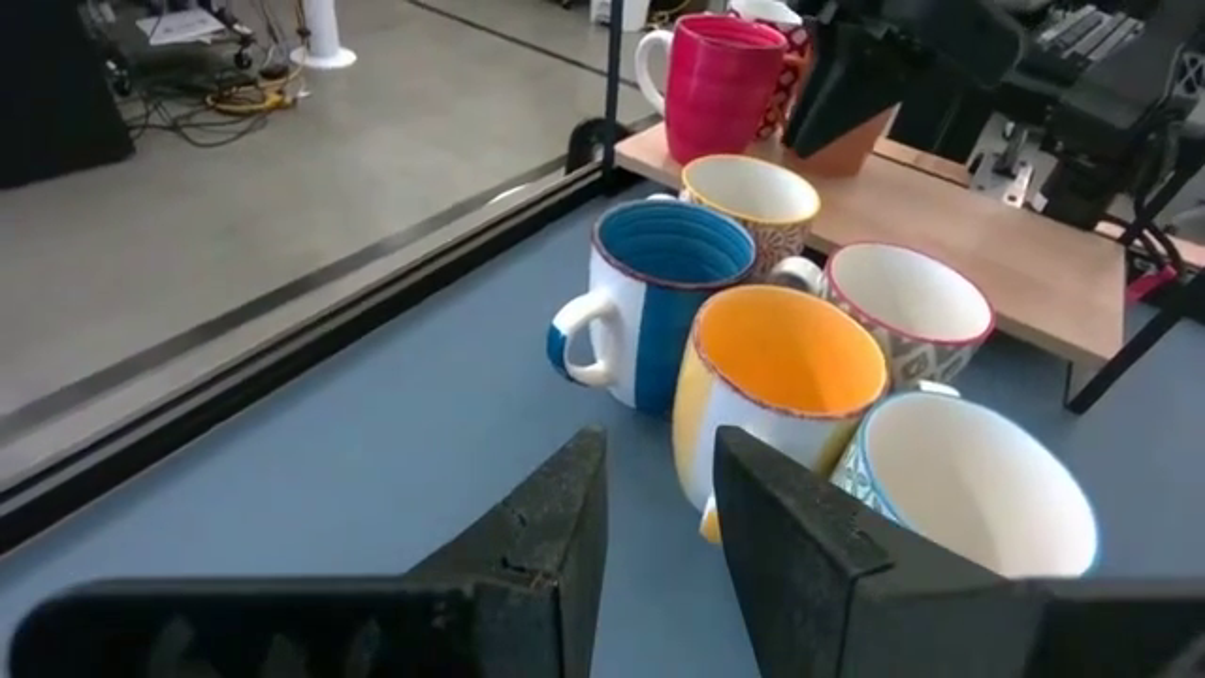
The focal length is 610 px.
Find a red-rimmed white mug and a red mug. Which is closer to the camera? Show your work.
Red-rimmed white mug: pixel (900, 292), depth ≈ 33.8 cm
Red mug: pixel (725, 49), depth ≈ 44.8 cm
Compare the depths: 33.8 < 44.8
Closer: red-rimmed white mug
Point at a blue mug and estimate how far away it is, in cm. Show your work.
Position in the image: (671, 251)
Edges: (609, 389), (692, 205)
Apparent span = √((692 - 609)² + (389 - 205)²) = 202 px
Actual span ≈ 11.5 cm
Depth = focal length × actual span / apparent span = 610 × 11.5 / 202 = 34.7 cm
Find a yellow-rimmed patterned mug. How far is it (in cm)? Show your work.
Position in the image: (784, 364)
Edges: (673, 443), (864, 330)
Apparent span = √((864 - 673)² + (443 - 330)²) = 222 px
Actual span ≈ 10.0 cm
Depth = focal length × actual span / apparent span = 610 × 10.0 / 222 = 27.5 cm
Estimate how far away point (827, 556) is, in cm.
6.4
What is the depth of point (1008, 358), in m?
0.45
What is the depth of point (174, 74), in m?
2.75
